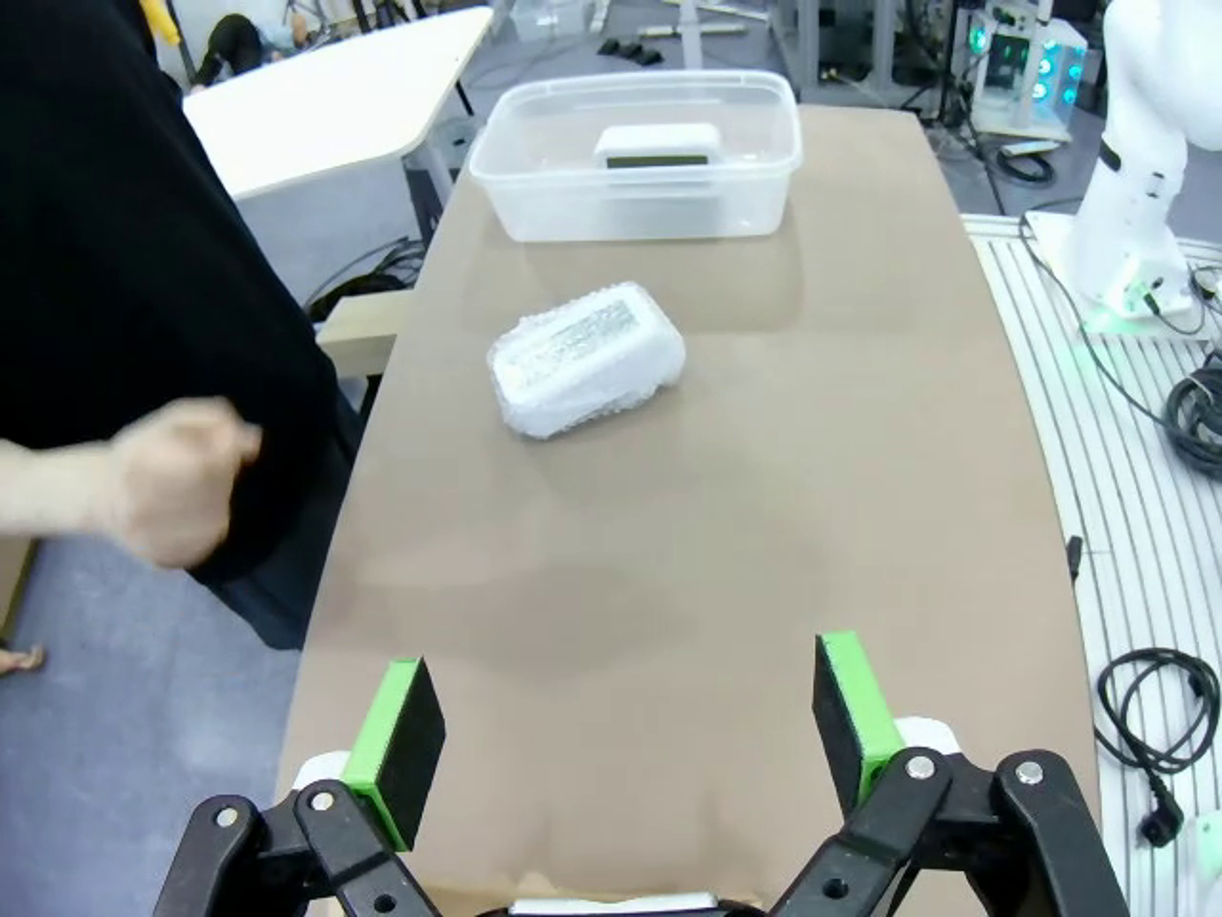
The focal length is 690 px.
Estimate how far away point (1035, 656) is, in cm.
42.5
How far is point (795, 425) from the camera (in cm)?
55.5
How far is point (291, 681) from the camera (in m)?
1.477
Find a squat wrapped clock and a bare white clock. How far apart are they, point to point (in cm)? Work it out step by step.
Squat wrapped clock: pixel (583, 358), depth ≈ 53.9 cm
Bare white clock: pixel (657, 144), depth ≈ 67.6 cm
Difference across the image ≈ 26.4 cm
Depth difference = 67.6 - 53.9 = 13.7 cm
Distance = sqrt(difference across the image^2 + depth difference^2) = sqrt(26.4^2 + 13.7^2) = 29.7 cm
